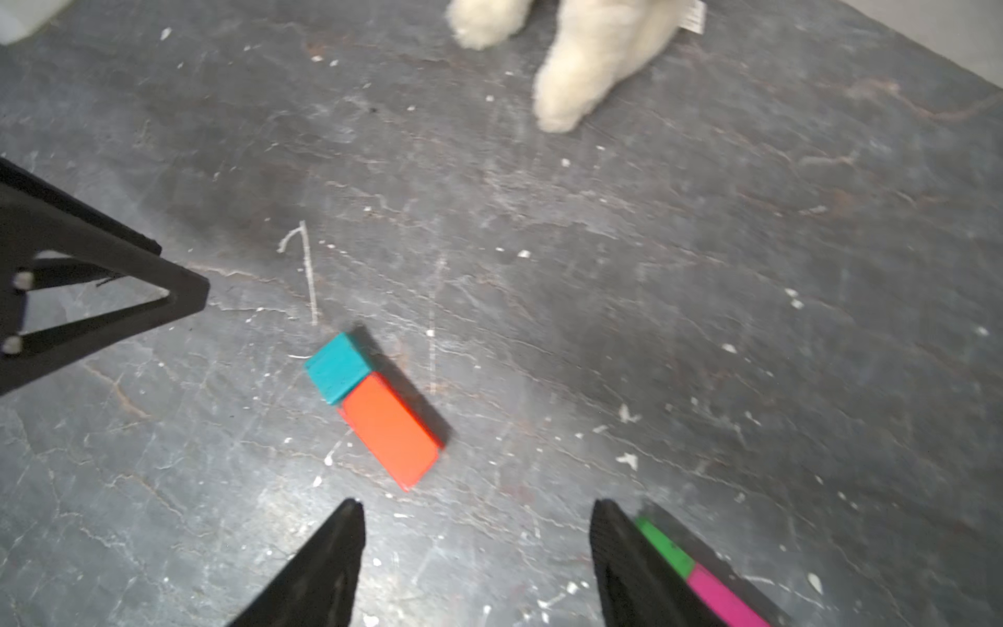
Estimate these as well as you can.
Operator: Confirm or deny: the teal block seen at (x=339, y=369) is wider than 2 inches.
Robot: No.
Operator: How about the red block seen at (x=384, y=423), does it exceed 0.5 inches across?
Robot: Yes.
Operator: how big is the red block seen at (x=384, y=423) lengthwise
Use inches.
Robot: 2.4 inches.
